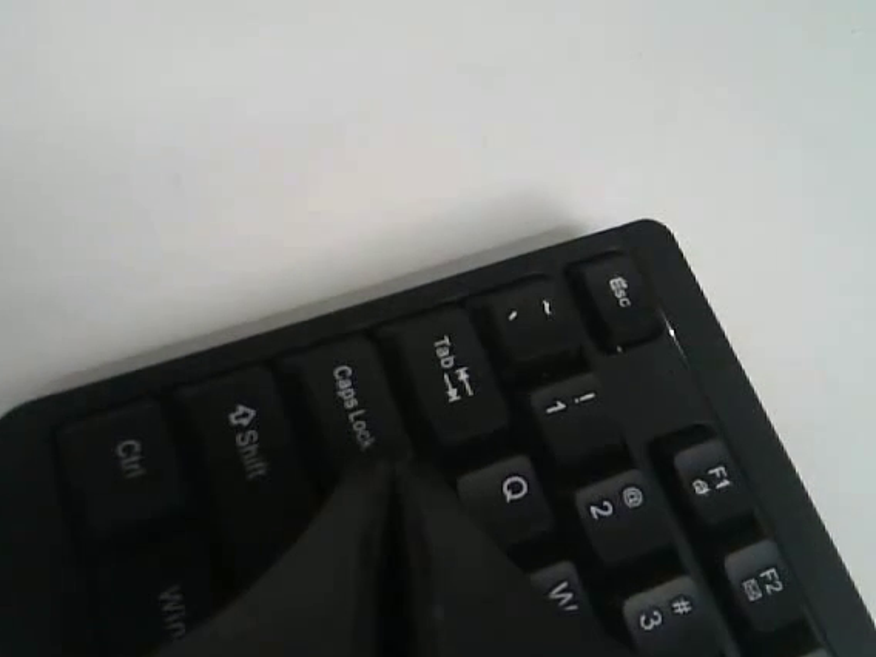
Q: Relative to the gripper, how far over to the left or right is the keyboard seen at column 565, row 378? (in centimeters)
A: My estimate is 3.3 cm to the right.
Q: how far do I still have to push forward to be even with the keyboard
(in centimeters)
A: About 2.8 cm along the axis.
Q: gripper cam: up or down to line up with the keyboard?
A: Head up to aim at the keyboard.
